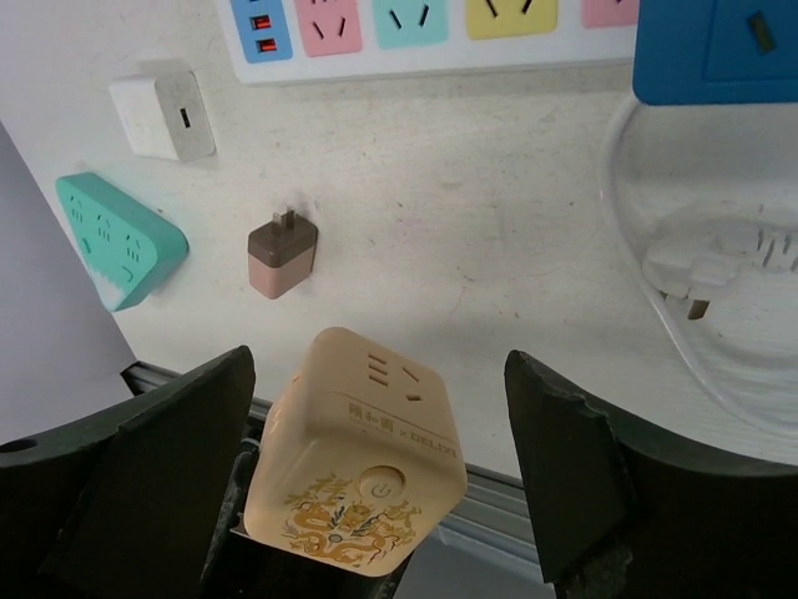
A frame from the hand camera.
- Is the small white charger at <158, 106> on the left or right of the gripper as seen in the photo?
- Left, I think.
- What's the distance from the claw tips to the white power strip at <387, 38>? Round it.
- 5 inches in a straight line.
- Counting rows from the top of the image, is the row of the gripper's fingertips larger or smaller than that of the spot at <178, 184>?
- The row number is larger for the gripper's fingertips.
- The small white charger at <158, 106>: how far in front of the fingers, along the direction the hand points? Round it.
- Still 8 inches.
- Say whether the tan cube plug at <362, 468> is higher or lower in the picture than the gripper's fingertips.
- The tan cube plug at <362, 468> is lower in the picture.
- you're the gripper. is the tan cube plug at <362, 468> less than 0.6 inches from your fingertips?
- Nope
